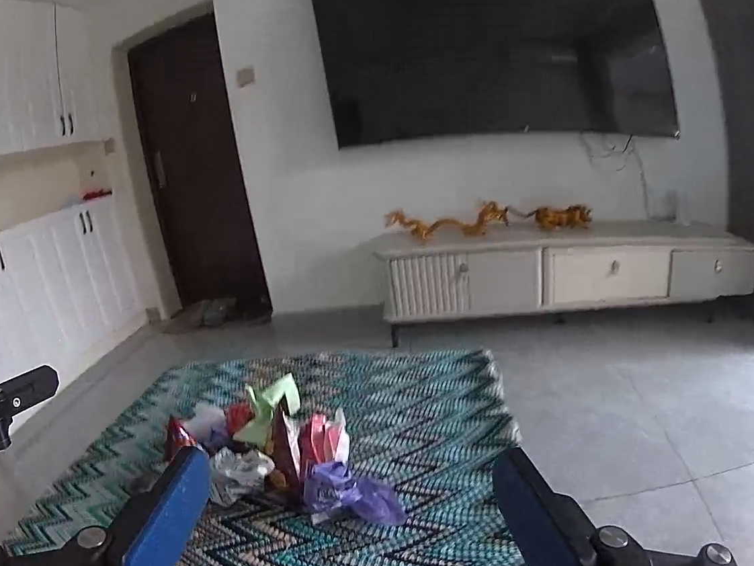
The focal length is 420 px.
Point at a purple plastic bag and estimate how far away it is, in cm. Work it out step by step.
Position in the image: (330, 489)
Edge pixels: (303, 490), (396, 494)
Apparent span = sqrt((396 - 303)^2 + (494 - 490)^2) = 93 px
Physical span ≈ 8.2 cm
Depth = focal length * physical span / apparent span = 420 * 8.2 / 93 = 37.0 cm
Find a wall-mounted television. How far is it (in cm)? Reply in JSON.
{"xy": [434, 42], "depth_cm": 131.4}
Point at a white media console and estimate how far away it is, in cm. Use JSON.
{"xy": [513, 270], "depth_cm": 146.6}
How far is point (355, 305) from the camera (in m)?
1.953
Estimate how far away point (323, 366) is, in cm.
63.1
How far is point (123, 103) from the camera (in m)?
2.107
